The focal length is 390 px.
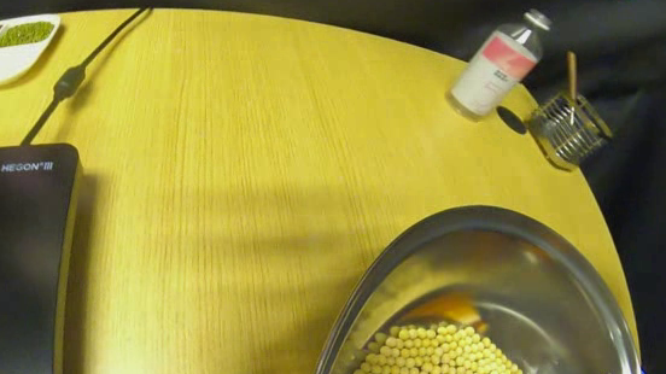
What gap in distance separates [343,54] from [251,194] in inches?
10.68

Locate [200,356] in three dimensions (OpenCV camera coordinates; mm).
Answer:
(-73, 110, 190)

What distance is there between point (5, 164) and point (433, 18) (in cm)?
52.2

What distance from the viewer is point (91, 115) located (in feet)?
0.889

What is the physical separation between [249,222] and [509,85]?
35.7 centimetres

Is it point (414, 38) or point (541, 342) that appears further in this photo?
point (414, 38)

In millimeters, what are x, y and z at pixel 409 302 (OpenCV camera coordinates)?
(45, 69, 202)

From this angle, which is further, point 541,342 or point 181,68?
point 181,68

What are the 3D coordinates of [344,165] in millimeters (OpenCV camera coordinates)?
(10, -21, 330)

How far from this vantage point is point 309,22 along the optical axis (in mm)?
481

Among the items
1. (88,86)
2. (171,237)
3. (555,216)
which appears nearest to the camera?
(171,237)

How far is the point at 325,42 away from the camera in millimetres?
457

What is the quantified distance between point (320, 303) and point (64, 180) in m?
0.181

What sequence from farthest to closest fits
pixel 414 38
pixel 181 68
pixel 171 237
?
pixel 414 38 > pixel 181 68 > pixel 171 237

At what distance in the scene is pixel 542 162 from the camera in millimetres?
507

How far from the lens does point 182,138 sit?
28.8cm

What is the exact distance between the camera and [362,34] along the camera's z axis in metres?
0.507

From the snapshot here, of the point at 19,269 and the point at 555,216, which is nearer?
the point at 19,269

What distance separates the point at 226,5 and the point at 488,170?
37.3 cm

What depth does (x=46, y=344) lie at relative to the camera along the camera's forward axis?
121 mm

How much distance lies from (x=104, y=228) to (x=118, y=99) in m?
0.146

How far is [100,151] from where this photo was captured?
253 millimetres

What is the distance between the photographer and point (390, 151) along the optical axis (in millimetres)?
367
